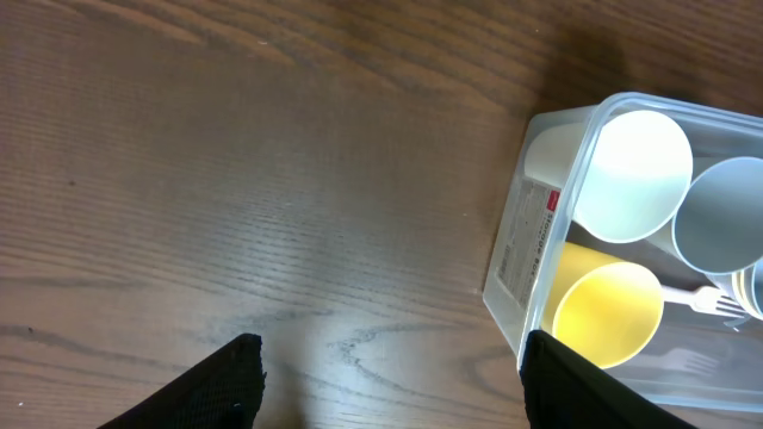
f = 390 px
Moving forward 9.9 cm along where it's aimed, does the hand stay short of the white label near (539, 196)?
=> yes
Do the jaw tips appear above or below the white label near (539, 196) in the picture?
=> below
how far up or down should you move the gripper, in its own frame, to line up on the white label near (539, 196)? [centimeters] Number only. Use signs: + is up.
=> -2.6
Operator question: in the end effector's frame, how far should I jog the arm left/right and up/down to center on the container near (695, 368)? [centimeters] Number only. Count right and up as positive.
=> +31.3, -23.5
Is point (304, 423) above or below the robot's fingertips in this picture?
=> below
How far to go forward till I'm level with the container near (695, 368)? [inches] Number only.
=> 8.2
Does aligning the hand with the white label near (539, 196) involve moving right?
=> yes
